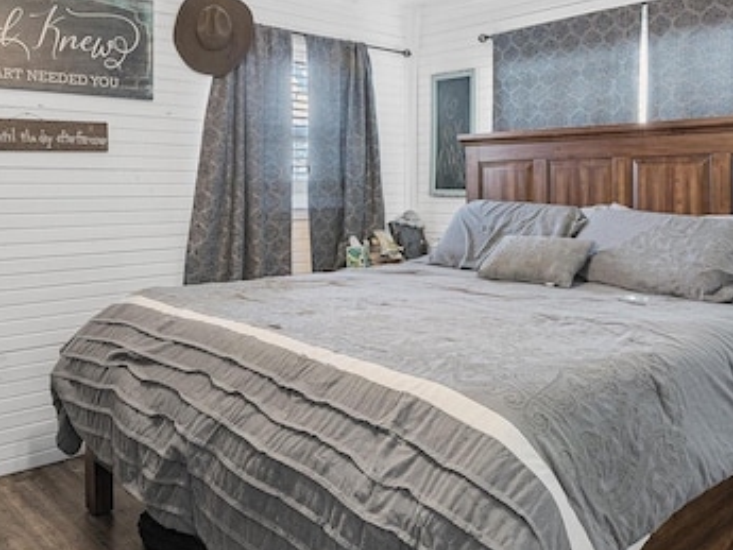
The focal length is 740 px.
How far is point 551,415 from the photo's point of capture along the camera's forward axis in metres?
1.60

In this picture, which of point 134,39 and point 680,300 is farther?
point 134,39

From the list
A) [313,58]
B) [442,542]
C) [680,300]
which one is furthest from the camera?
[313,58]

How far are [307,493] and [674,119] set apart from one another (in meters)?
2.69

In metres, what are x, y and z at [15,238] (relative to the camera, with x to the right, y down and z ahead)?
(-1.59, -0.18, 3.51)

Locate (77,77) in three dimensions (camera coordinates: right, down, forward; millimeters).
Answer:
(-1390, -963, 3591)

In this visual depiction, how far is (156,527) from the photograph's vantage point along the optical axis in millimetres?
2620

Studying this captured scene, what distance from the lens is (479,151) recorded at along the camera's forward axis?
14.4 feet

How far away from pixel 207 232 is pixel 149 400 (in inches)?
71.3

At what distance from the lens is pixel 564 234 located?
350 cm

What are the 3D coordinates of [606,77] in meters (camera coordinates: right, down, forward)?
(1.30, -1.07, 3.85)

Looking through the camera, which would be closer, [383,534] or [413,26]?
[383,534]

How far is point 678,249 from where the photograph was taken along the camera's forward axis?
290 centimetres

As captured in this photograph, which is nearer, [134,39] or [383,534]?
[383,534]

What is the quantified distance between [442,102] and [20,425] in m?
3.01

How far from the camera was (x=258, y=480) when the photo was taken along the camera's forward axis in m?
1.89

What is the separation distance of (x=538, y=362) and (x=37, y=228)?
2.64m

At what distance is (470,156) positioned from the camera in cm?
442

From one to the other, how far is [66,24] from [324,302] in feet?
6.53

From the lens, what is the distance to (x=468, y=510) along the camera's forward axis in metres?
1.45

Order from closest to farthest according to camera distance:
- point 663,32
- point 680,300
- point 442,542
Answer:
point 442,542 → point 680,300 → point 663,32

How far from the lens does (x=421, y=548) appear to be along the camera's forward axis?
148cm

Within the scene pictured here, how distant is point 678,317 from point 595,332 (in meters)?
0.39
